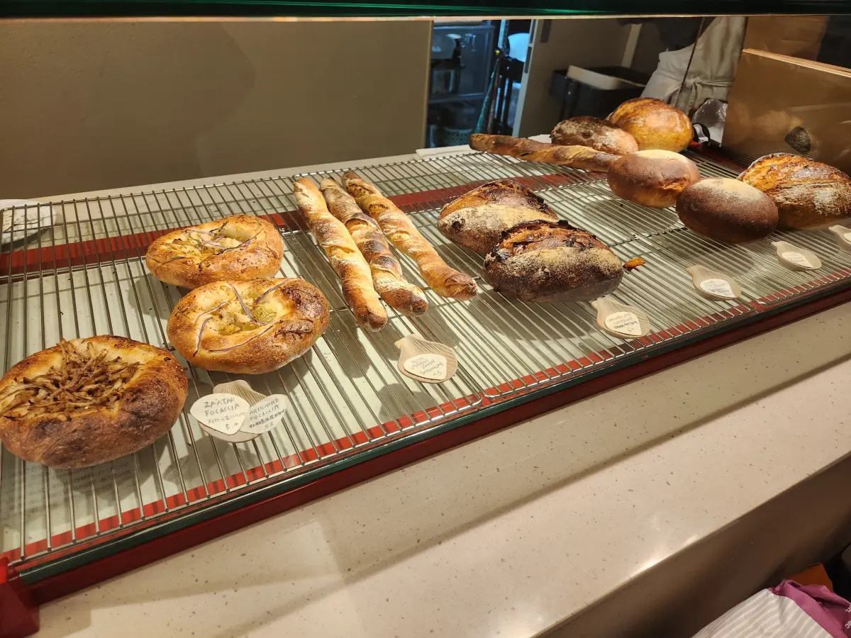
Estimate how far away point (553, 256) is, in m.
0.676
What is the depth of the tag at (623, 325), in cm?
63.4
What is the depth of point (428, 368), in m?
0.546
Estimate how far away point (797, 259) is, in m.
0.827
